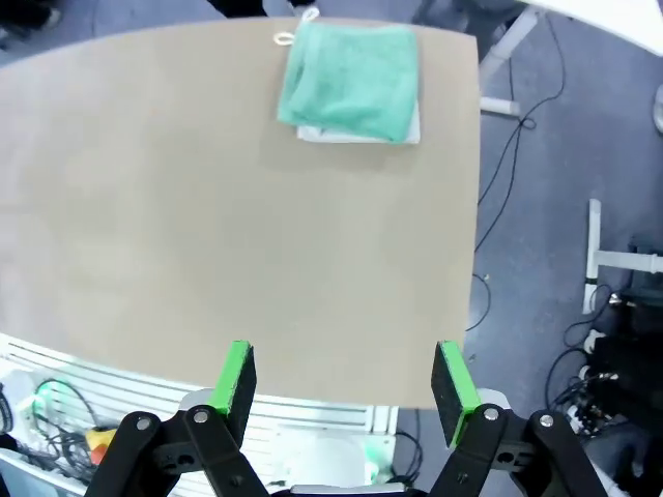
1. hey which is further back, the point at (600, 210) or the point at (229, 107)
point at (600, 210)
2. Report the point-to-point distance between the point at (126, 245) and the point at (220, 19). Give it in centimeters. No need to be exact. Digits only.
136
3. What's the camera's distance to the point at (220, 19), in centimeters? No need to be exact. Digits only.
139
